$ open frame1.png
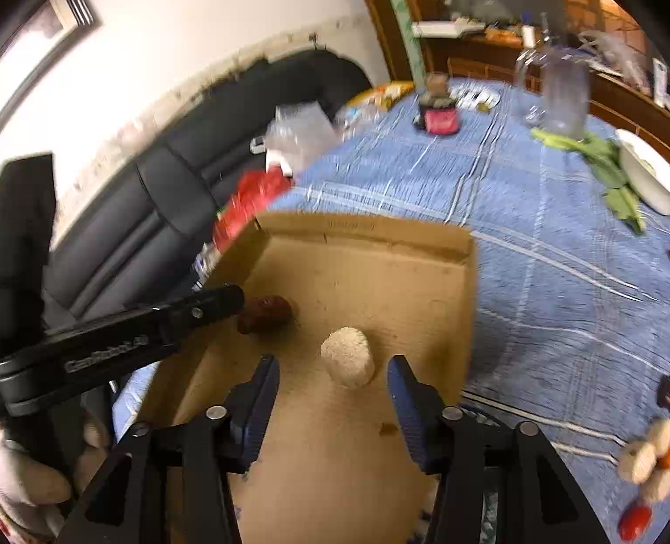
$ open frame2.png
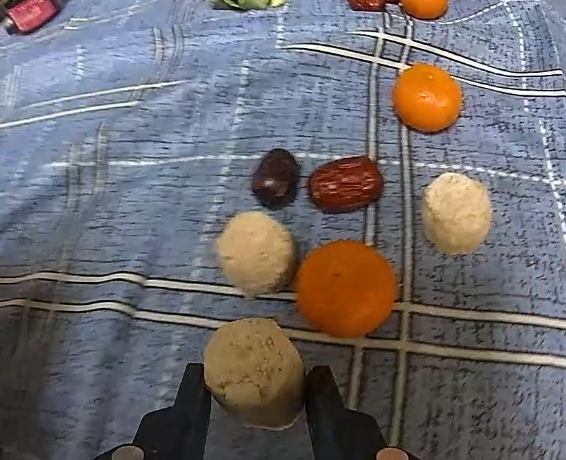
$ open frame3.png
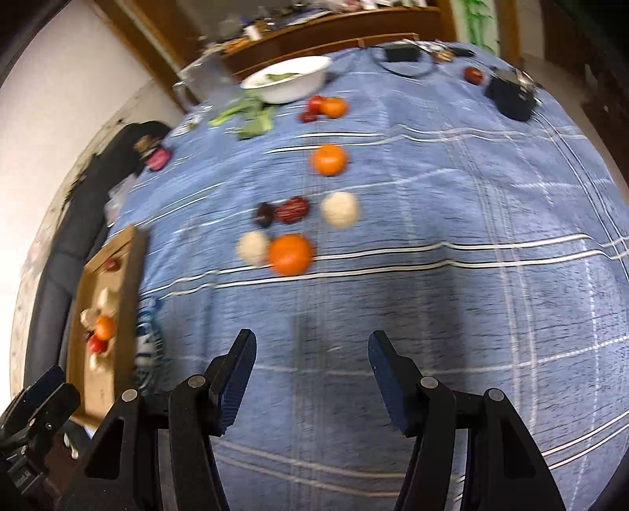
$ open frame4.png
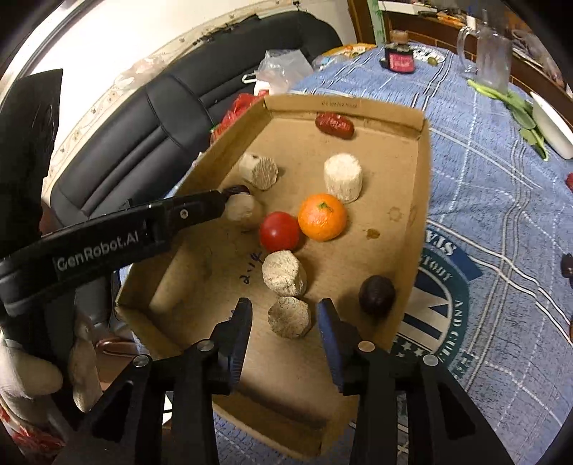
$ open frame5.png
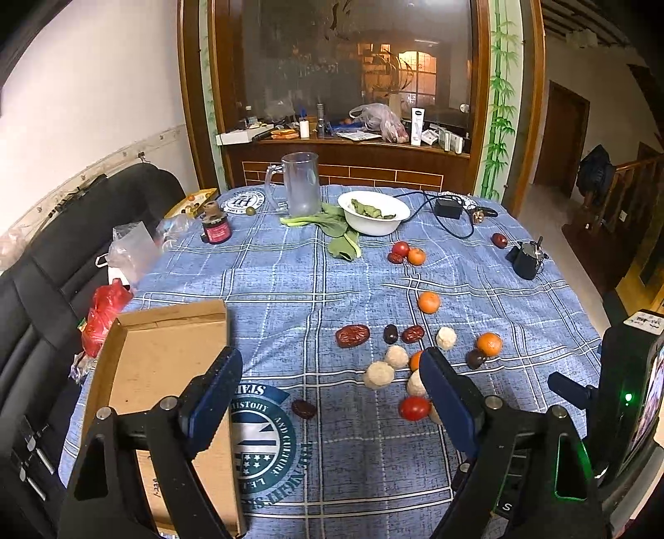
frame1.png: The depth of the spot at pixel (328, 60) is 91.8 cm.
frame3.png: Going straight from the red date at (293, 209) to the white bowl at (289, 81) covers 23.5 cm.
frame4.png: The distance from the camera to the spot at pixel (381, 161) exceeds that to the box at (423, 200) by 5.6 cm.
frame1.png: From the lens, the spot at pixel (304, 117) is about 66.7 cm away.
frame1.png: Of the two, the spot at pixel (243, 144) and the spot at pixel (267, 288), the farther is the spot at pixel (243, 144).
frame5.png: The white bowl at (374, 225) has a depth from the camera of 47.8 cm.
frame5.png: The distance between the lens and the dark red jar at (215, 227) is 49.1 cm.
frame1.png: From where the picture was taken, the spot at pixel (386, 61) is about 105.4 cm away.
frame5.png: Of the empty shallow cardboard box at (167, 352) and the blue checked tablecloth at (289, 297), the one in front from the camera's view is the empty shallow cardboard box.
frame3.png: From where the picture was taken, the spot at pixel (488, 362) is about 11.3 cm away.
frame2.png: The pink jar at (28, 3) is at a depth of 35.8 cm.
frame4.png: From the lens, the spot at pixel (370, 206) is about 17.3 cm away.
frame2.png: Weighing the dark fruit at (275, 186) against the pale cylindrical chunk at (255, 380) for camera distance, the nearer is the pale cylindrical chunk.
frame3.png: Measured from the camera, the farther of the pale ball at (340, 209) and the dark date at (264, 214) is the dark date.
